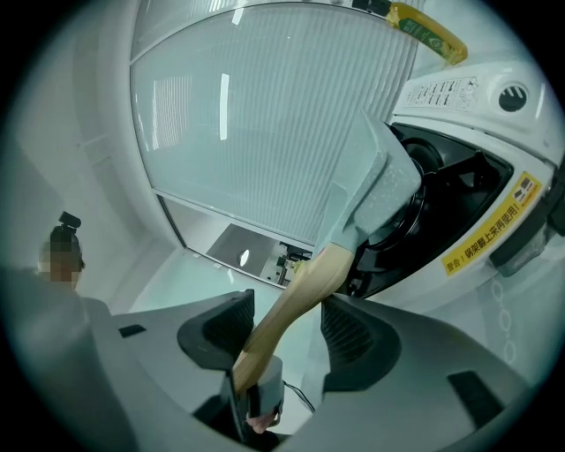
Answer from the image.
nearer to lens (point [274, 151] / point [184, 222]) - point [274, 151]
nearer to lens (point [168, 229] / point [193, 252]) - point [168, 229]
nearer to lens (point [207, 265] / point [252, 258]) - point [207, 265]
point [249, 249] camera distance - 2.9 meters
